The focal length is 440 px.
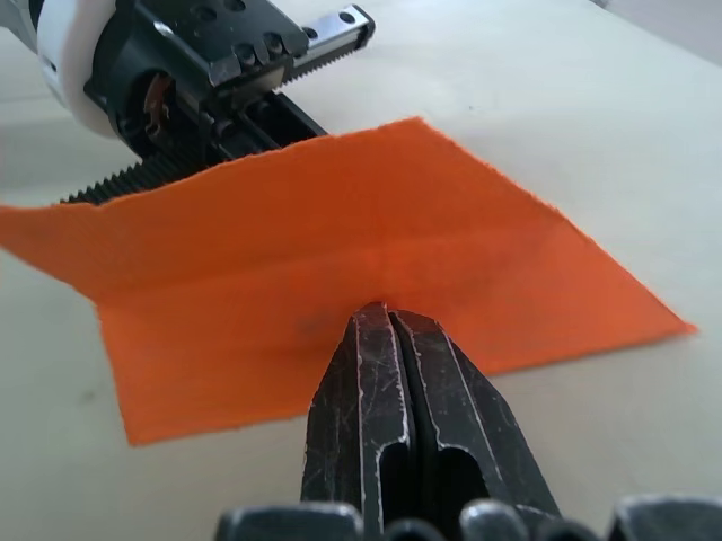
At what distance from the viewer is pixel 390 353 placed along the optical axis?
2.85 inches

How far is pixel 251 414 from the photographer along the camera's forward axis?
0.330 feet

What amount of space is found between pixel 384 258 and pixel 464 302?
2.2cm

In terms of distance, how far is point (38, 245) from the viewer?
0.090 meters

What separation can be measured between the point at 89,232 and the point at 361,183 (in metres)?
0.057

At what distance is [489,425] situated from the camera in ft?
0.203

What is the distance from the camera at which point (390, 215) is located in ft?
0.312

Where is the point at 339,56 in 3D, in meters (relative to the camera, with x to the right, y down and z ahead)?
(-0.008, -0.073, 0.151)

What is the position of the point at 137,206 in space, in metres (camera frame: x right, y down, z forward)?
(-0.047, -0.013, 0.091)

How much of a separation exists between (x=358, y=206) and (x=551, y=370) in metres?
0.062

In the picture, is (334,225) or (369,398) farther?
(334,225)

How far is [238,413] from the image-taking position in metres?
0.100

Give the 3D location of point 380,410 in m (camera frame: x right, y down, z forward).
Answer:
(0.003, 0.020, 0.062)

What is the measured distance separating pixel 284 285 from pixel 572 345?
0.239 ft

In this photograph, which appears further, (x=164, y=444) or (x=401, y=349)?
(x=164, y=444)

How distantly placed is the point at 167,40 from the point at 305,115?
0.040 m

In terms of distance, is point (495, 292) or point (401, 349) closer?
point (401, 349)

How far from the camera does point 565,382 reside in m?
0.107

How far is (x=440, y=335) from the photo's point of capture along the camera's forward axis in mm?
77

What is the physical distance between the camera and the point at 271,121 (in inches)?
5.06
